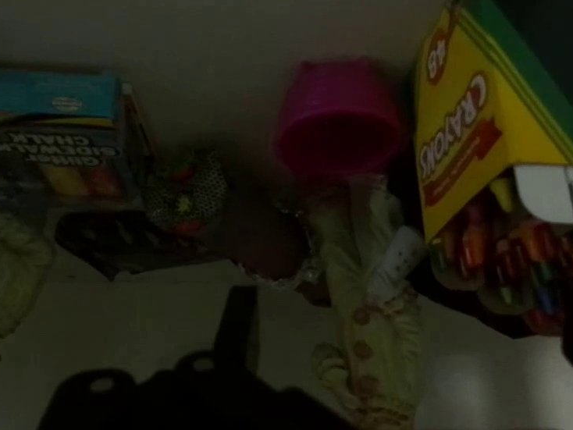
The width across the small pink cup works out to 5.0 cm.
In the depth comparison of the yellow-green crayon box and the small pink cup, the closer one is the yellow-green crayon box.
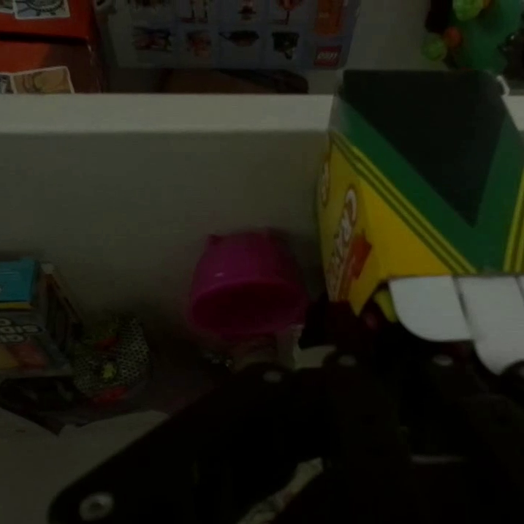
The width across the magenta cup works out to 4.9 cm.
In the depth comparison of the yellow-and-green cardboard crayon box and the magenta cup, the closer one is the yellow-and-green cardboard crayon box.
